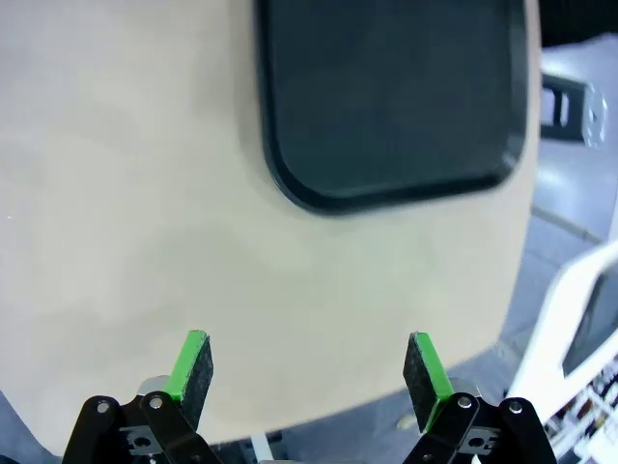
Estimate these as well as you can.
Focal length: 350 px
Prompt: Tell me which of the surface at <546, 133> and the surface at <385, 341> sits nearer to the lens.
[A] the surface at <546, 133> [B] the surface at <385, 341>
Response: B

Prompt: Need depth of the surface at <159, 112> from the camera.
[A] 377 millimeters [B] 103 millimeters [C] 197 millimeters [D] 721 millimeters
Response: C

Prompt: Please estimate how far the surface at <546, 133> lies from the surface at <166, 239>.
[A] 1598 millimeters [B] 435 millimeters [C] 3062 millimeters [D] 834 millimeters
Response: A

